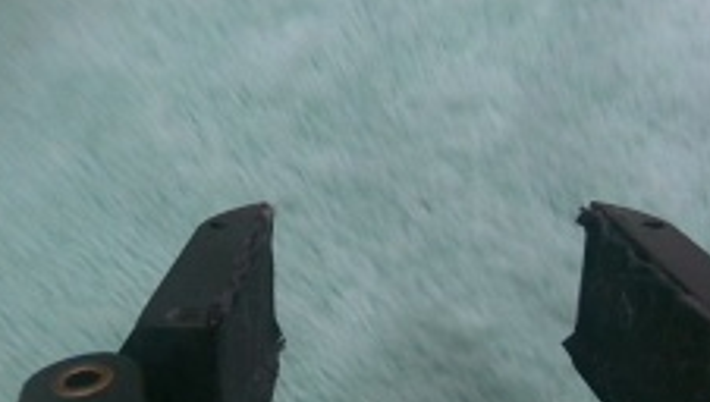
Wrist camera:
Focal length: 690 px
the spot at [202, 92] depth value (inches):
7.3
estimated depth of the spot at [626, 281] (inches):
3.4
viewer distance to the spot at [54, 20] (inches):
8.3
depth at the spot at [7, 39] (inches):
8.1
